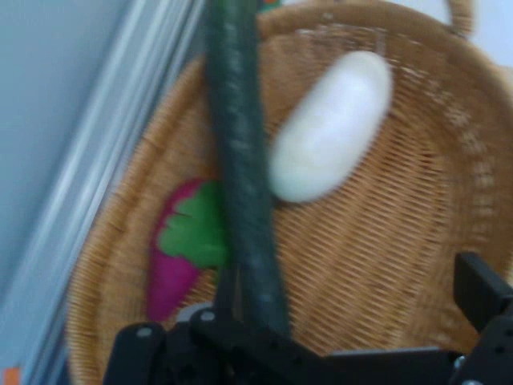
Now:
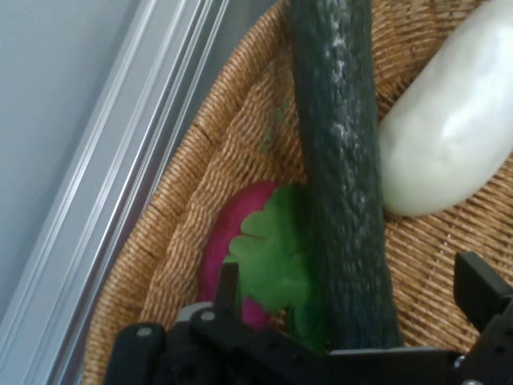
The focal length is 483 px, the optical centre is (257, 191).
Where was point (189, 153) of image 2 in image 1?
[141, 158]
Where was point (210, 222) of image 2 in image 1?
[159, 207]
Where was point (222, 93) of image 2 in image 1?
[163, 116]
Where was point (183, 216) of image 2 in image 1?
[138, 202]
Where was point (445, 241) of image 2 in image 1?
[322, 221]
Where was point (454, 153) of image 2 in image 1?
[316, 159]
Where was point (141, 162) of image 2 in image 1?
[116, 164]
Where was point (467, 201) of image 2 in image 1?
[337, 192]
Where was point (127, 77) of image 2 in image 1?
[105, 97]
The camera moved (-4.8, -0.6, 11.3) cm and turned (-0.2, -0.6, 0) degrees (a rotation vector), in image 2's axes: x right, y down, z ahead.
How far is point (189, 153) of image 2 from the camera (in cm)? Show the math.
Same point in image 1: (141, 158)
Lens distortion: small
Without the rotation = (141, 158) rotated by (0.2, 0.6, 0) degrees = (146, 156)
Shift in x = 146 − 189 = -43 px
Pixels from centre = 146 − 257 = -111 px
Depth = (focal length × move right − pixels from centre × move ahead) / shift = (483 × (-4.8) − (-111) × 11.3) / (-43) = (-2318.4 − (-1254.3)) / (-43) = -1064.1 / (-43) = 24.7 cm
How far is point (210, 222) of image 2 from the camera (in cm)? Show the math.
Same point in image 1: (159, 207)
Lens distortion: small
Without the rotation = (159, 207) rotated by (0.2, 0.6, 0) degrees = (164, 205)
Shift in x = 164 − 210 = -46 px
Pixels from centre = 164 − 257 = -93 px
Depth = (focal length × move right − pixels from centre × move ahead) / shift = (483 × (-4.8) − (-93) × 11.3) / (-46) = (-2318.4 − (-1050.9)) / (-46) = -1267.5 / (-46) = 27.6 cm
